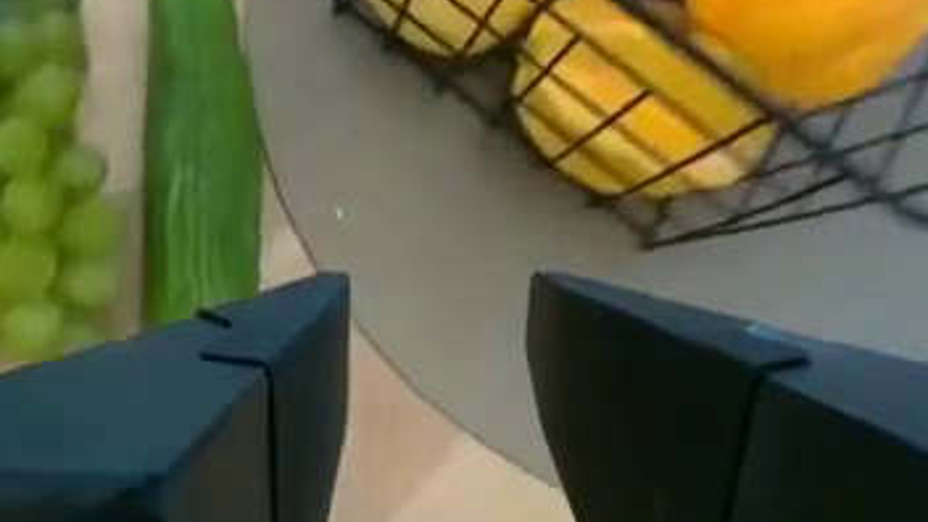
1. From the tips of the fingers, how far is it to the cucumber seen at (204,135)?
A. 80 cm B. 38 cm C. 18 cm
C
2. How far away does the green grapes seen at (1,156) sit from the point where this was shot?
A. 14 cm B. 25 cm
B
3. right of the claw: the green grapes seen at (1,156)?
A. No B. Yes
A
